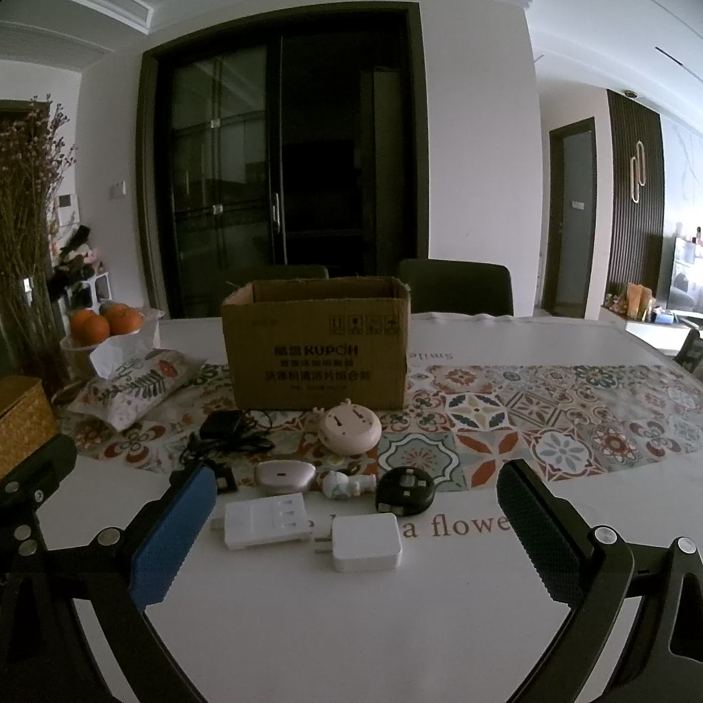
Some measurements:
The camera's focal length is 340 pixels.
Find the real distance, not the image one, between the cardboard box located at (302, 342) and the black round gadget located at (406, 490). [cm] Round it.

21 cm

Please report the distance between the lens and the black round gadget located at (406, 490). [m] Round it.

0.29 m

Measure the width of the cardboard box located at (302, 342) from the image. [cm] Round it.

22 cm

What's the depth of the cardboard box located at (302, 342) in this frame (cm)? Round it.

40 cm

